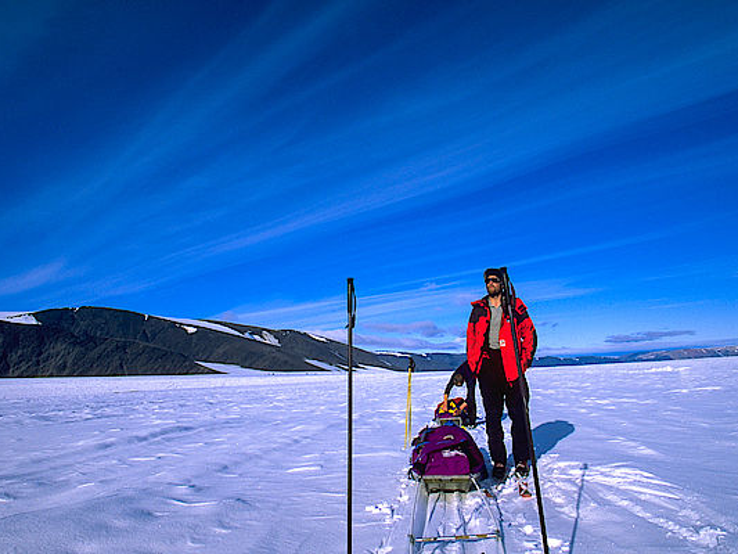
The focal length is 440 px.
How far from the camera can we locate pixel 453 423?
620 centimetres

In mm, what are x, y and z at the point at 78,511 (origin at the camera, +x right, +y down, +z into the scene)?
(-2812, 2277, 4200)

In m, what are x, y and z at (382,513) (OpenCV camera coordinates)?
(0.13, 2.15, 3.96)

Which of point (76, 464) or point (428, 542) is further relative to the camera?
point (76, 464)

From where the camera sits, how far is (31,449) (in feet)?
25.7

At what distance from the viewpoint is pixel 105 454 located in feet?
23.7

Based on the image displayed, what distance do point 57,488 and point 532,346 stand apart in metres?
5.78

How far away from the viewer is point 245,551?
3274mm

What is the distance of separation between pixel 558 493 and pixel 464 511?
108 cm

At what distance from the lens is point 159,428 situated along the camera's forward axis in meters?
10.1

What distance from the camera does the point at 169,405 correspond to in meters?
17.0

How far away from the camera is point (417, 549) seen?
3142 millimetres

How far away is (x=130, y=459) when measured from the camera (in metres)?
6.81

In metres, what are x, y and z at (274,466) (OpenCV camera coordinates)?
(-1.31, 2.65, 6.08)

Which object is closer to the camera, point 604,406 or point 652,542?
point 652,542

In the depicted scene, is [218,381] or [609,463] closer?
[609,463]

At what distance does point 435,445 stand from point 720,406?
9.10 metres

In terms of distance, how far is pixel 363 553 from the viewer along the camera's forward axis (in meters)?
3.14

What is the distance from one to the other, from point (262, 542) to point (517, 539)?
77.2 inches

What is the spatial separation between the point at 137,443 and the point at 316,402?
9155mm

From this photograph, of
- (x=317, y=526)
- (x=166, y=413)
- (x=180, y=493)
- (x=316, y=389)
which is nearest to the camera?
(x=317, y=526)

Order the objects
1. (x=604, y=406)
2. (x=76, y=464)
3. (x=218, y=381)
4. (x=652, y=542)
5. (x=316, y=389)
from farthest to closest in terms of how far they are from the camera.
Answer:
(x=218, y=381)
(x=316, y=389)
(x=604, y=406)
(x=76, y=464)
(x=652, y=542)

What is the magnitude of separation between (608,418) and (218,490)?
298 inches
